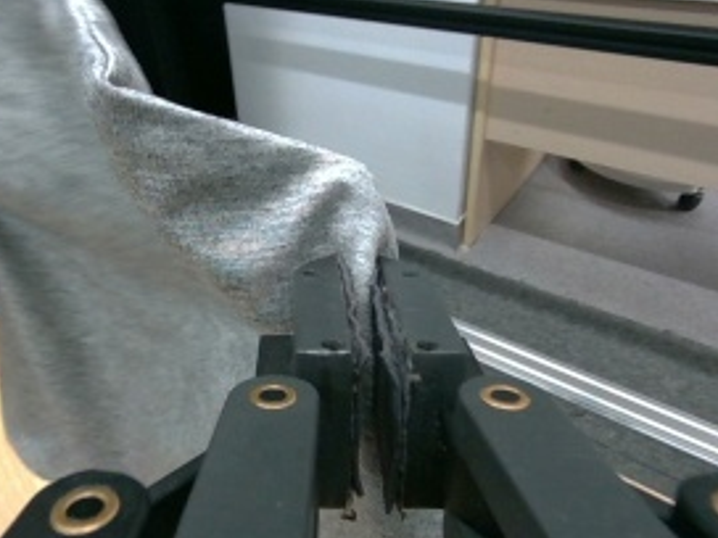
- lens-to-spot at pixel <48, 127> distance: 5.5 inches
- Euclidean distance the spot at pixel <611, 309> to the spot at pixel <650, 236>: 13.0 inches
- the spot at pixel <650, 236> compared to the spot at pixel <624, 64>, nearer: the spot at pixel <624, 64>
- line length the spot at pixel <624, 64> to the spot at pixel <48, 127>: 47.7 inches
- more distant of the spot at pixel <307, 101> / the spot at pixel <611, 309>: the spot at pixel <307, 101>
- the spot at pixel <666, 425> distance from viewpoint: 44.5 inches
